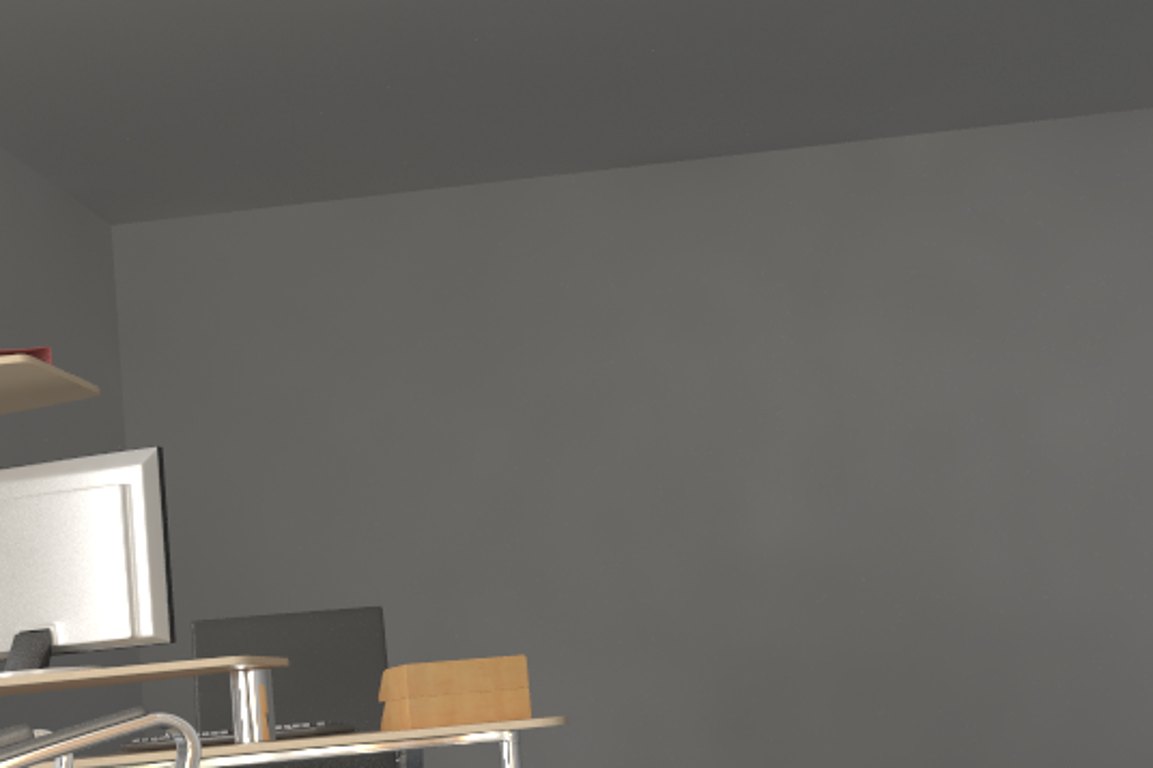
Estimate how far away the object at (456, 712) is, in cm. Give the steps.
Endpoints: (382, 715), (530, 703)
Physical size ≈ 27.9 cm
Size in the image = √((530 - 382)² + (715 - 703)²) = 148 px
Focal length ≈ 1910 px
Distance from the camera = focal length · physical size / size in the image = 1910 · 27.9 / 148 = 360.1 cm
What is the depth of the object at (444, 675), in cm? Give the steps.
Endpoints: (381, 683), (528, 673)
Physical size ≈ 27.7 cm
Size in the image = √((528 - 381)² + (683 - 673)²) = 147 px
Distance from the camera = focal length · physical size / size in the image = 1910 · 27.7 / 147 = 359.9 cm
